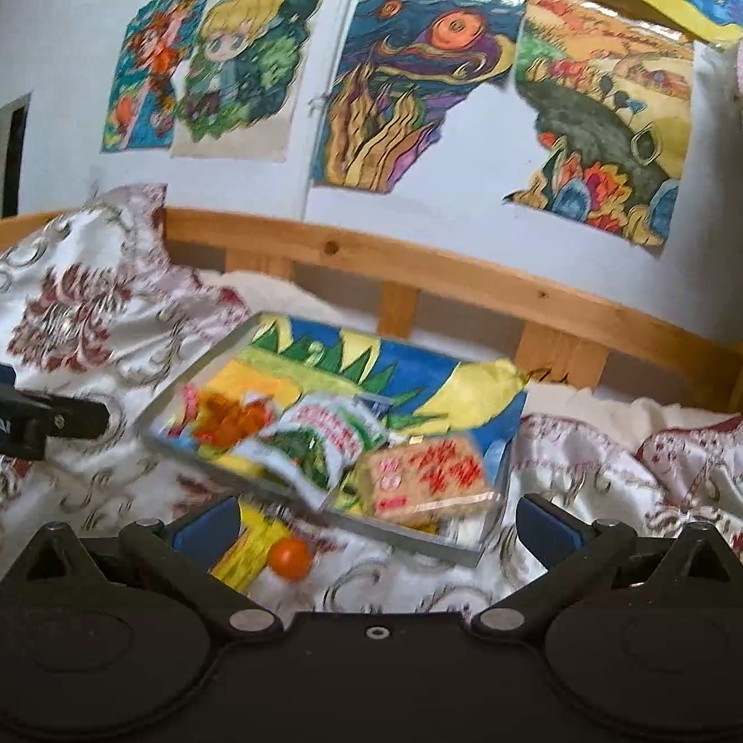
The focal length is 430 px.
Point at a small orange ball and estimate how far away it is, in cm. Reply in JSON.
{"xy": [289, 559], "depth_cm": 29.1}
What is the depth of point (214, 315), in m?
0.537
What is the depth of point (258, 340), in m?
0.556
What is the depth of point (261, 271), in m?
0.605
